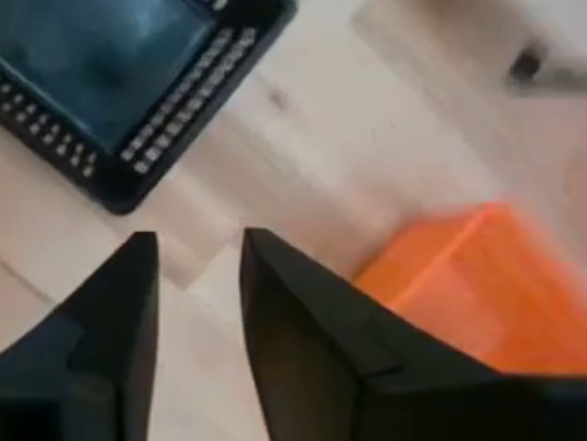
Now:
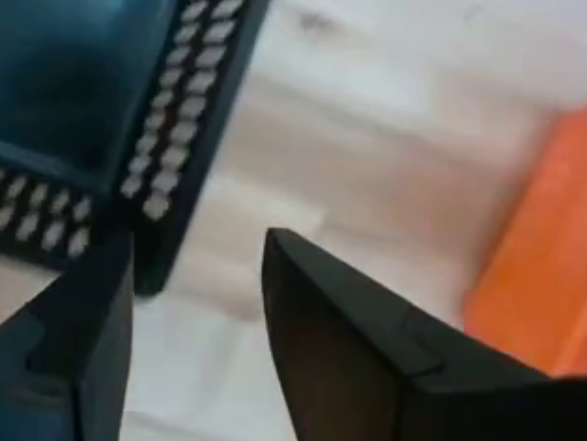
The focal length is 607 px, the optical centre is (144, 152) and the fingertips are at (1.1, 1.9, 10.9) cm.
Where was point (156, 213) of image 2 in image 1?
[141, 171]
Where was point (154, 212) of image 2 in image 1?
[140, 170]
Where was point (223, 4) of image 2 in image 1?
[222, 64]
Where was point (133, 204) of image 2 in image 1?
[128, 165]
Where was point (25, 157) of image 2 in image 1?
[64, 111]
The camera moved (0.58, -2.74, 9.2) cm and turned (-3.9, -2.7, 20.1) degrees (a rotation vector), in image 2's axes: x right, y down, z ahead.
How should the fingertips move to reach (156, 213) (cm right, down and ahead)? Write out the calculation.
Match in image 1: (141, 171)
Lens distortion: small
With the camera's turn undone = (141, 171) rotated by (3.9, 2.7, -20.1) degrees = (169, 125)
Disparity in y = 125 - 213 = -88 px
Pixels from centre = 125 - 152 = -27 px
Depth = (focal length * move down - pixels from centre * move ahead) / disparity = (607 * (-2.74) - (-27) * 9.2) / (-88) = (-1663.18 - (-248.4)) / (-88) = -1414.78 / (-88) = 16.1 cm
Right of the camera = (x - centre x) * depth / focal length = (156 - 144) * 16.1 / 607 = 0.3 cm
Down from the camera = (y - centre y) * depth / focal length = (213 - 152) * 16.1 / 607 = 1.6 cm
Offset = (right, down, depth) - fingertips = (0.3, 1.6, 16.1) - (1.1, 1.9, 10.9) = (-0.8, -0.3, 5.2) cm
Between the fingers? no
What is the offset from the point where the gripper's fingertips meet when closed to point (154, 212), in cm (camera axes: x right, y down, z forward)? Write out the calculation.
Match in image 1: (140, 170)
Lens distortion: small
With the camera's turn undone = (140, 170) rotated by (3.9, 2.7, -20.1) degrees = (167, 125)
Disparity in y = 125 - 212 = -87 px
Pixels from centre = 125 - 152 = -27 px
Depth = (focal length * move down - pixels from centre * move ahead) / disparity = (607 * (-2.74) - (-27) * 9.2) / (-87) = (-1663.18 - (-248.4)) / (-87) = -1414.78 / (-87) = 16.3 cm
Right of the camera = (x - centre x) * depth / focal length = (154 - 144) * 16.3 / 607 = 0.3 cm
Down from the camera = (y - centre y) * depth / focal length = (212 - 152) * 16.3 / 607 = 1.6 cm
Offset = (right, down, depth) - fingertips = (0.3, 1.6, 16.3) - (1.1, 1.9, 10.9) = (-0.8, -0.3, 5.4) cm
Between the fingers? no
